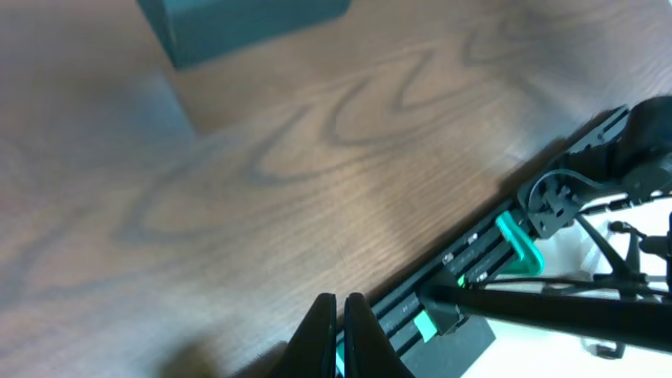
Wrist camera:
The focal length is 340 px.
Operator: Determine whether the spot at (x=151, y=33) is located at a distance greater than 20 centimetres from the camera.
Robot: Yes.
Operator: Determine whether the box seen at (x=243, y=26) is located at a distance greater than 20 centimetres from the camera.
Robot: Yes.
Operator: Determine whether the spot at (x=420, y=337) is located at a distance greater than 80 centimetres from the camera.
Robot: No.
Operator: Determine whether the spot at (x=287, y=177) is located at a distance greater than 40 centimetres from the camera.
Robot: No.
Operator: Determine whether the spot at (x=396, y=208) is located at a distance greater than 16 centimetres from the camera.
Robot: Yes.
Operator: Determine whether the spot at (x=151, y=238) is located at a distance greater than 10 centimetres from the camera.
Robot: Yes.
